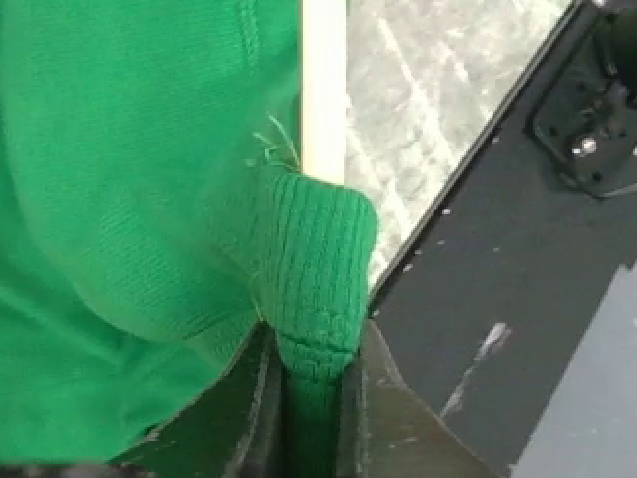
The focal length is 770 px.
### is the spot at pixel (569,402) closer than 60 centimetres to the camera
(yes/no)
Yes

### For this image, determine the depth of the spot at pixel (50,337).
32.5 centimetres

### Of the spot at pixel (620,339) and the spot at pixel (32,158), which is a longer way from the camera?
The spot at pixel (620,339)

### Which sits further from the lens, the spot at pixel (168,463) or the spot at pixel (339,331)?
The spot at pixel (339,331)

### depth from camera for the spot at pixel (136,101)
18.7 centimetres

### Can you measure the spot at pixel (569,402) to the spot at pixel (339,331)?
35.7 centimetres

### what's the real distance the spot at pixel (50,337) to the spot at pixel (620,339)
32.2 centimetres

